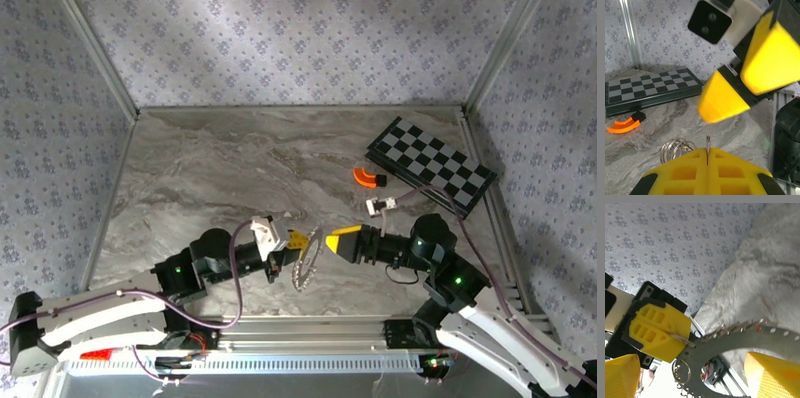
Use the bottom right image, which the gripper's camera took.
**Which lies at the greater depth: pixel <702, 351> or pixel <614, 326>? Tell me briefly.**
Pixel <614, 326>.

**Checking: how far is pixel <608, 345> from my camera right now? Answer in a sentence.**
That's 164 mm.

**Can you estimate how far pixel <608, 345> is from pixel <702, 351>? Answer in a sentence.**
My estimate is 106 mm.

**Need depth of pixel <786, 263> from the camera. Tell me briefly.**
472 mm.

